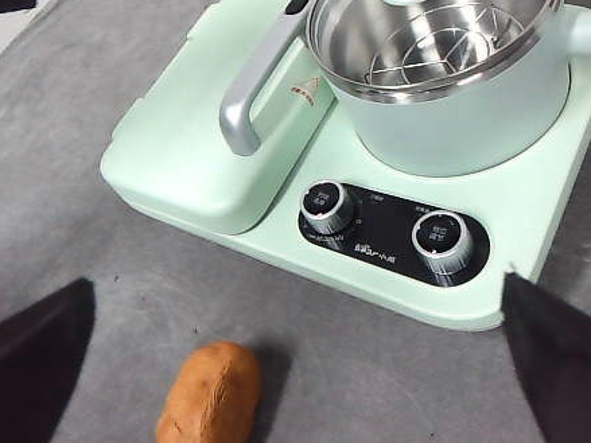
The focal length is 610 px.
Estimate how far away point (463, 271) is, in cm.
35.7
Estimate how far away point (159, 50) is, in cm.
74.3
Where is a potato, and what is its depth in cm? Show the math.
Pixel: (207, 415)
Endpoints: (167, 397), (250, 427)
Size in the image = √((250 − 167)² + (427 − 397)²) = 88 px
Actual size ≈ 5.8 cm
Distance from the camera = focal length × actual size ÷ size in the image = 610 × 5.8 ÷ 88 = 40.2 cm
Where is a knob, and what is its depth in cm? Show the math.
Pixel: (440, 233)
Endpoints: (429, 213), (457, 271)
Size in the image = √((457 − 429)² + (271 − 213)²) = 64 px
Actual size ≈ 3.8 cm
Distance from the camera = focal length × actual size ÷ size in the image = 610 × 3.8 ÷ 64 = 36.2 cm
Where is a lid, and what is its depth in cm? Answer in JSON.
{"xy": [443, 0], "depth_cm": 37.8}
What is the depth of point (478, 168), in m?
0.393
